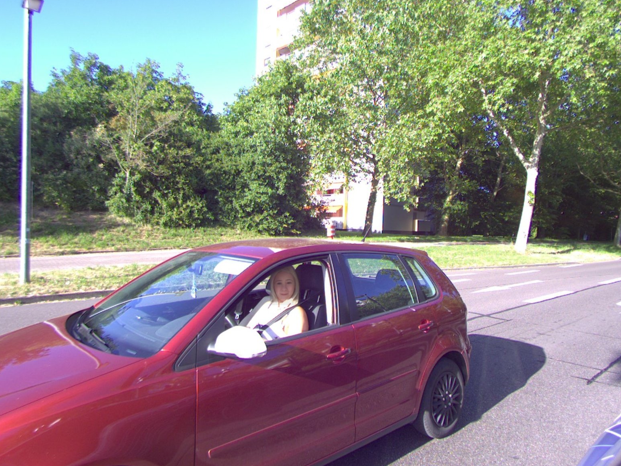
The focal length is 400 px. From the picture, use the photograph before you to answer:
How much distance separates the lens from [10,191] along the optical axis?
17.7 metres

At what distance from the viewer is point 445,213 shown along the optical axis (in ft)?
119

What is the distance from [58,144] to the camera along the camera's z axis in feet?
66.9

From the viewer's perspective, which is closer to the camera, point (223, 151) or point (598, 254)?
point (223, 151)

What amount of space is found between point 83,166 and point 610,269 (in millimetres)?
24221

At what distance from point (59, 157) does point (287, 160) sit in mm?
11937

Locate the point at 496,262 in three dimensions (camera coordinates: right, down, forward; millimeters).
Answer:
(8361, 1260, 18335)

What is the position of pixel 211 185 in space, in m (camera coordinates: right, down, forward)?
(-5.49, -2.53, 21.85)

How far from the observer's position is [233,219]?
21829 mm

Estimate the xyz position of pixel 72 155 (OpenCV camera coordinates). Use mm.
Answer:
(-11473, -3595, 18881)

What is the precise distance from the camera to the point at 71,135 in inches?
806

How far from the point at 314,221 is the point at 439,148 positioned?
10.8 m

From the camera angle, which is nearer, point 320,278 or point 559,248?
point 320,278

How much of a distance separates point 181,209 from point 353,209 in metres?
30.4

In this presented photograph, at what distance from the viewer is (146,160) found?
62.9 ft

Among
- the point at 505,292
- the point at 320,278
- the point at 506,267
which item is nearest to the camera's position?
the point at 320,278

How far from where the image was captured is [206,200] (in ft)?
71.6

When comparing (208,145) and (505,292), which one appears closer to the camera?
(505,292)

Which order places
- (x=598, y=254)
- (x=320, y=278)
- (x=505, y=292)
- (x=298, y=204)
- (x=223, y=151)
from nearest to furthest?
(x=320, y=278) < (x=505, y=292) < (x=223, y=151) < (x=298, y=204) < (x=598, y=254)

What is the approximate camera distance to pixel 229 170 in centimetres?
2211

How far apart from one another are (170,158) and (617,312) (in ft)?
59.6

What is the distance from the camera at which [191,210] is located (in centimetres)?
2046

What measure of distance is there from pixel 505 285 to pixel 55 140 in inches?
849
